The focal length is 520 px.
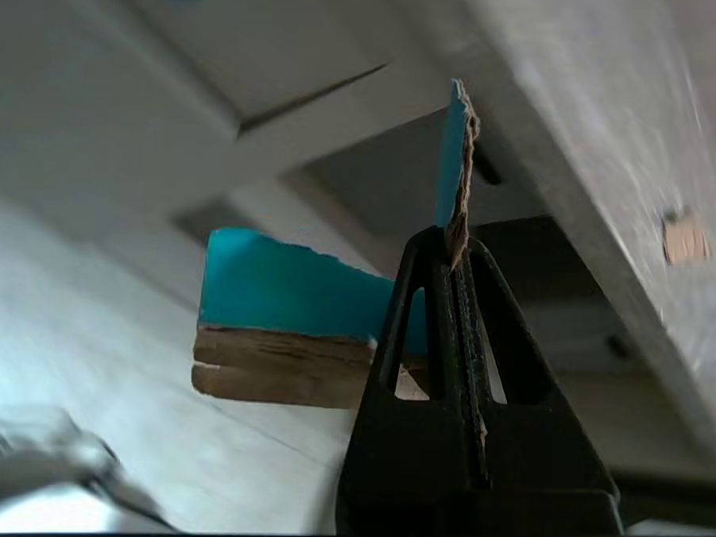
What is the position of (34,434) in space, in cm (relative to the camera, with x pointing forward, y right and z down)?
(78.7, -47.1, 24.3)

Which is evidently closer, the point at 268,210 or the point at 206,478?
the point at 268,210

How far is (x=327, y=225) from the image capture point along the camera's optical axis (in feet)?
2.39

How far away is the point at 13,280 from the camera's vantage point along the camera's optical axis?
837 mm

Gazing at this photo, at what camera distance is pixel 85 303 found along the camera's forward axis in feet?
2.96

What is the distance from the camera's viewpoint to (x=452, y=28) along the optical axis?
0.894 feet

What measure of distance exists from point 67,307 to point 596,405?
0.94 m

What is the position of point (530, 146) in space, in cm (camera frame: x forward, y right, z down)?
(31.9, 11.0, -7.8)

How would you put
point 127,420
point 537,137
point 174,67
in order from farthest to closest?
1. point 127,420
2. point 174,67
3. point 537,137

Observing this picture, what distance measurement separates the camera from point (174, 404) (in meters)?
0.98

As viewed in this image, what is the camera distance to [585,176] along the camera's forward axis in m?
0.32

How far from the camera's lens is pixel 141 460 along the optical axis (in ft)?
3.05

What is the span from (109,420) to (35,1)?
2.254ft

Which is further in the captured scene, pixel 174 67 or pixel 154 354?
pixel 154 354

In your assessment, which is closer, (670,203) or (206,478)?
(670,203)

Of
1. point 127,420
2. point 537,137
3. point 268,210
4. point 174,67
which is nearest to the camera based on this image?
point 537,137

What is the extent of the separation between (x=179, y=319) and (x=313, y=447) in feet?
1.41

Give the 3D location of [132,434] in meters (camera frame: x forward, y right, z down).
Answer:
(0.927, -0.391, 0.291)

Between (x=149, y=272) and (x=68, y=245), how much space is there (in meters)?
0.13

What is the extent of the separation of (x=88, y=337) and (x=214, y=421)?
0.942 feet

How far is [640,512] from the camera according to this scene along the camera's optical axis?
0.79 metres

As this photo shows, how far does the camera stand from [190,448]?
3.261ft

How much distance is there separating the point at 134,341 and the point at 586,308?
772mm
